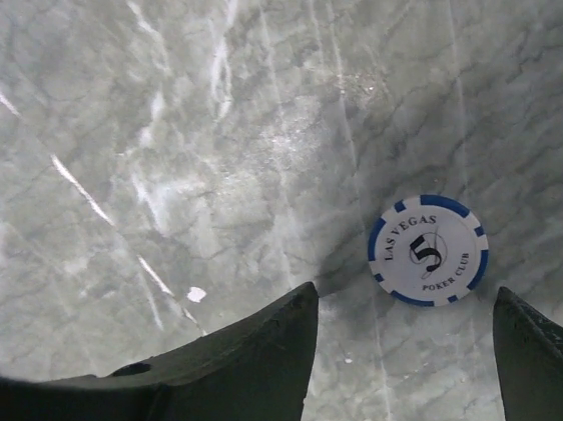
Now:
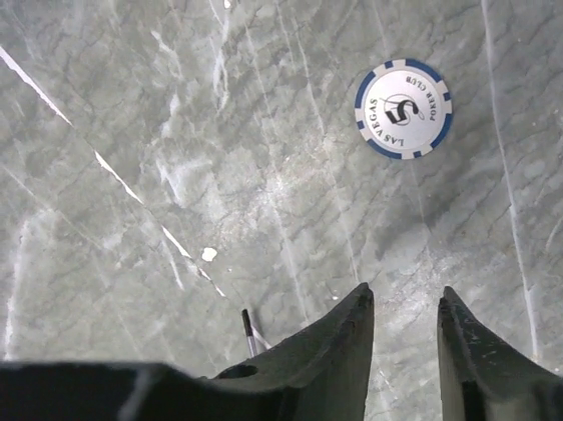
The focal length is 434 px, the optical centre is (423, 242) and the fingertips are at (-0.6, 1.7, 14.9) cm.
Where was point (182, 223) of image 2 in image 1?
[164, 255]
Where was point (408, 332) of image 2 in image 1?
[432, 407]
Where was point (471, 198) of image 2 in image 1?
[538, 267]
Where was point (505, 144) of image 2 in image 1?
out of view
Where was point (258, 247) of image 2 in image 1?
[258, 293]
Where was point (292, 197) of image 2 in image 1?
[305, 240]
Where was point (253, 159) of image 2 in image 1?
[259, 188]
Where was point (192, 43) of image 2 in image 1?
[185, 24]
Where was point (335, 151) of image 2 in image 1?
[367, 190]
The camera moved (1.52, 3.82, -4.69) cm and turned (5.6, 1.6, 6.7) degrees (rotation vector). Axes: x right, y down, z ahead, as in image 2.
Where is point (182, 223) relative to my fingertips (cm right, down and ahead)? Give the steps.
Same point in image 1: (164, 255)
Lens distortion: small
With the camera's turn undone = (164, 255) rotated by (-5.6, -1.6, -6.7) degrees = (150, 330)
Parallax in y = 330 - 223 = 107 px
Pixels from centre = 330 - 242 = 88 px
Depth = (focal length × move down - pixels from centre × move ahead) / parallax = (434 × 3.82 - 88 × (-4.69)) / 107 = (1657.88 - (-412.72)) / 107 = 2070.6 / 107 = 19.4 cm
Right of the camera = (x - centre x) × depth / focal length = (182 - 423) × 19.4 / 434 = -10.8 cm
Down from the camera = (y - centre y) × depth / focal length = (223 - 242) × 19.4 / 434 = -0.8 cm
From the fingertips = (right, down, depth) - fingertips = (-10.8, -0.8, 19.4) - (-0.6, 1.7, 14.9) = (-10.2, -2.5, 4.5) cm
Between the fingers? no
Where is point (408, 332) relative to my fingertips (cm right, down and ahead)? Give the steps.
Same point in image 1: (432, 407)
Lens distortion: small
With the camera's turn undone = (432, 407) rotated by (-5.6, -1.6, -6.7) degrees = (443, 456)
Parallax in y = 456 - 332 = 124 px
Pixels from centre = 456 - 242 = 214 px
Depth = (focal length × move down - pixels from centre × move ahead) / parallax = (434 × 3.82 - 214 × (-4.69)) / 124 = (1657.88 - (-1003.66)) / 124 = 2661.54 / 124 = 21.5 cm
Right of the camera = (x - centre x) × depth / focal length = (408 - 423) × 21.5 / 434 = -0.7 cm
Down from the camera = (y - centre y) × depth / focal length = (332 - 242) × 21.5 / 434 = 4.5 cm
From the fingertips = (right, down, depth) - fingertips = (-0.7, 4.5, 21.5) - (-0.6, 1.7, 14.9) = (-0.1, 2.8, 6.6) cm
Between the fingers? no
